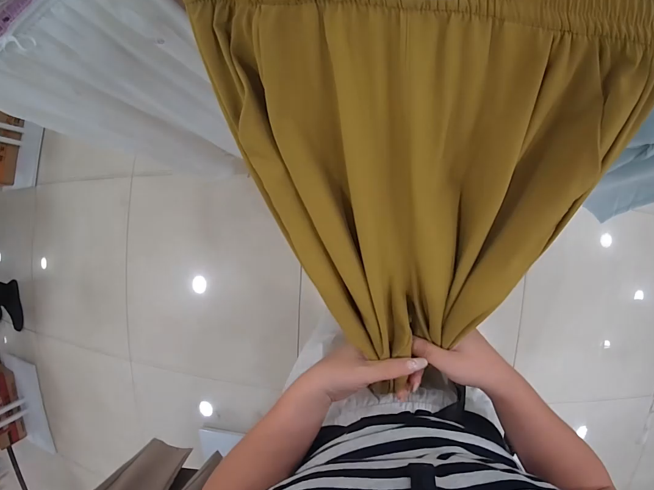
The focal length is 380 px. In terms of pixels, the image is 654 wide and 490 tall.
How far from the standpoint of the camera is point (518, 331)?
1.17m

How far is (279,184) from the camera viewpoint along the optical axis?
26.1 centimetres

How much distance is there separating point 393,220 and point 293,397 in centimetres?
21.1

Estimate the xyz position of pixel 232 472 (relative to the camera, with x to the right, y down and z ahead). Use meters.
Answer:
(-0.107, 0.232, 0.331)

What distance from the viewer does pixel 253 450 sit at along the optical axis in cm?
34.2

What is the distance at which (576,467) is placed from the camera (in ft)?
0.89

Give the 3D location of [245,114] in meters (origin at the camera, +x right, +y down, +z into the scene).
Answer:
(-0.055, -0.085, 0.231)

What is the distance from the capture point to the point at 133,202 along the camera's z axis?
1403mm

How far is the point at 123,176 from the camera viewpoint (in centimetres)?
139.7

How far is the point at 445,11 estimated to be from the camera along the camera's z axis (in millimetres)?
177

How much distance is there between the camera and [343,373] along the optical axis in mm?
345

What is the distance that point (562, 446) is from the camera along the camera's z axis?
0.933 ft

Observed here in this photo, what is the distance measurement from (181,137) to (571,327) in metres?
1.34

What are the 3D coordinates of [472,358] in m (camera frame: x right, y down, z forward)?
(0.138, 0.109, 0.330)

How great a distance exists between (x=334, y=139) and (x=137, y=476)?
1.08m

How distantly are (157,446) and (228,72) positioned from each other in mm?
1166
